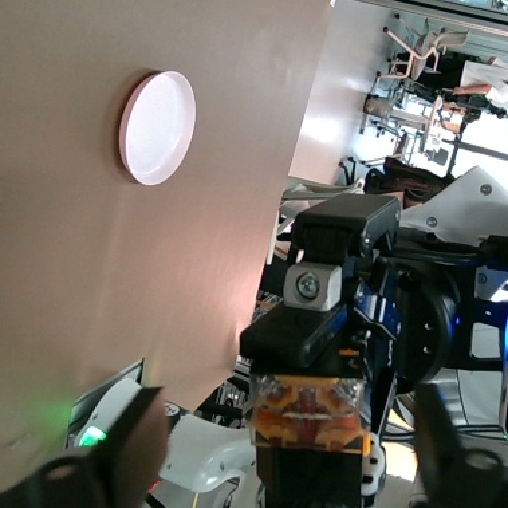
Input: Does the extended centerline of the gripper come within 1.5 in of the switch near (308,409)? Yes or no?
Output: yes
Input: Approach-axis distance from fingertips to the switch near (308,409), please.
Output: 26 mm or so.
